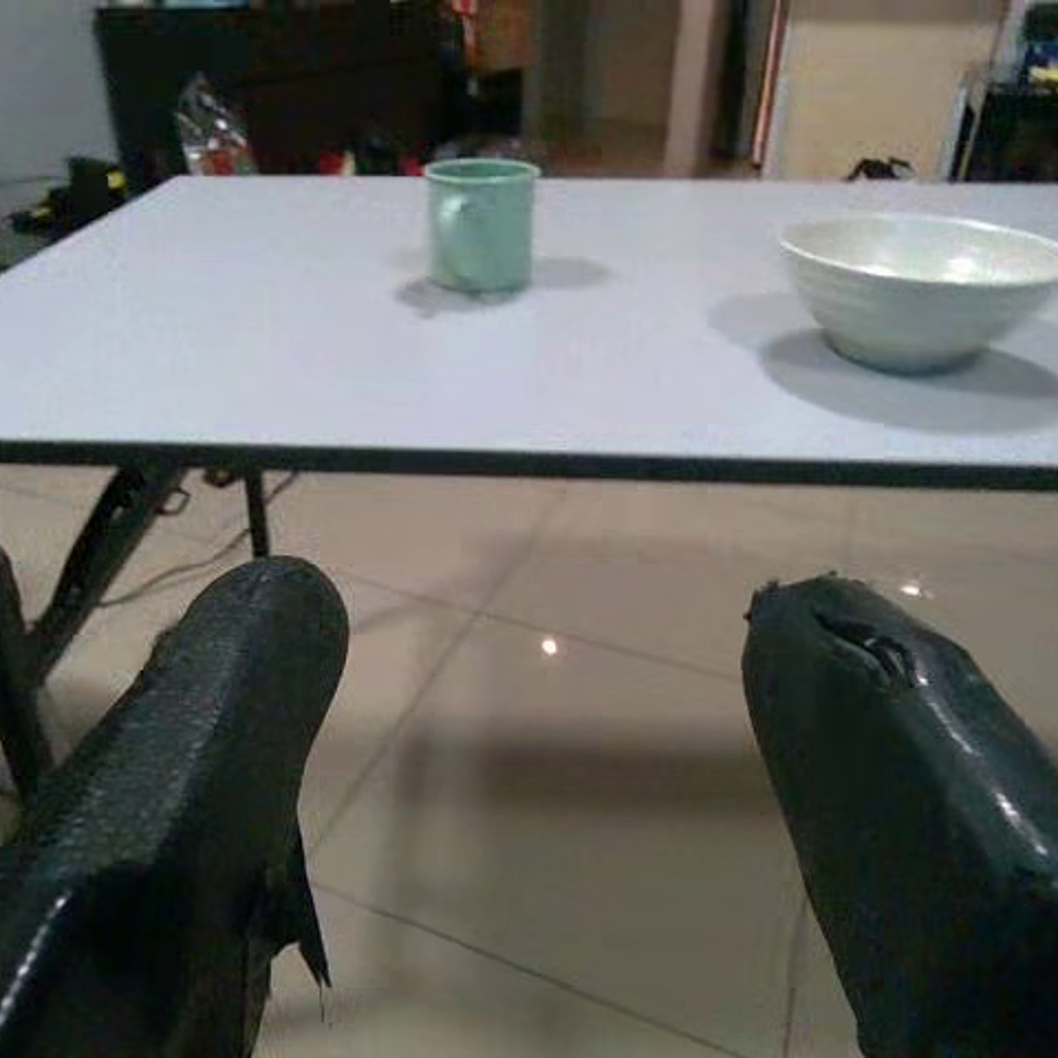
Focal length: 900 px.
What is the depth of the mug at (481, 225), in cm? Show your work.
Physical span ~ 6.8 cm
Edges: (430, 225), (532, 225)
Apparent span = 532 - 430 = 102 px
Distance from the camera = focal length * physical span / apparent span = 900 * 6.8 / 102 = 60.0 cm
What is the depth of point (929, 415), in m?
0.45
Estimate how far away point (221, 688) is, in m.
0.07
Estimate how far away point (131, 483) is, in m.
0.68
